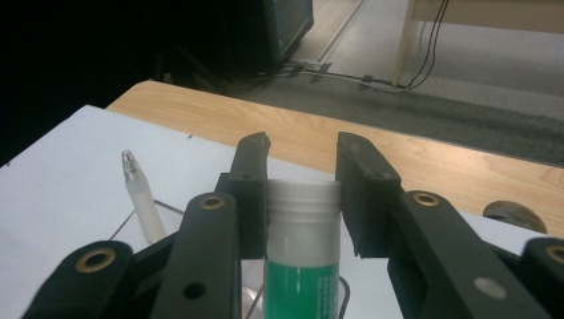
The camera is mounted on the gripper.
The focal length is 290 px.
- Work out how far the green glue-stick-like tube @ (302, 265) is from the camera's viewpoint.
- Around 0.3ft.
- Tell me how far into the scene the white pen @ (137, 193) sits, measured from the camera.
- Around 0.5ft.
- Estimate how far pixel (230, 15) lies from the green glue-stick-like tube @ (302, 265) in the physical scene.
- Around 4.6ft.
